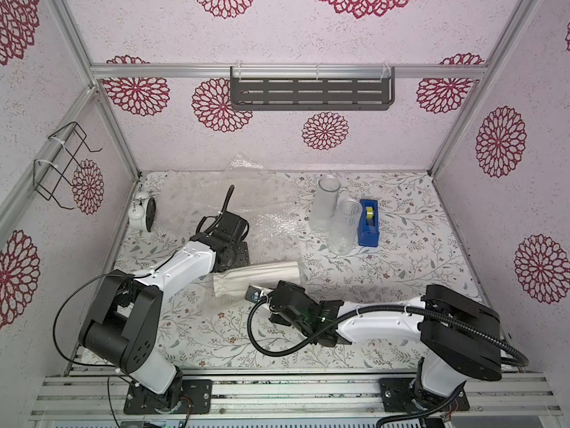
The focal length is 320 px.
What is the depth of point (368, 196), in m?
1.171
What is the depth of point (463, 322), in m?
0.489
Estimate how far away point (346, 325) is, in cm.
58.2
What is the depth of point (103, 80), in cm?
98.0
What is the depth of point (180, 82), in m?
0.993
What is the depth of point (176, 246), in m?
1.032
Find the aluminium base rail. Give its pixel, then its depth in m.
(63, 393), 0.768 m
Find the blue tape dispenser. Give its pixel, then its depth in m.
(368, 233), 0.981 m
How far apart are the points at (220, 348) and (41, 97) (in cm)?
77.6
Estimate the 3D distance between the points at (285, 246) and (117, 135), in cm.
70.4
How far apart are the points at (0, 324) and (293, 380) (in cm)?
66.1
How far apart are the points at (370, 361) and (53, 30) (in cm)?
118.9
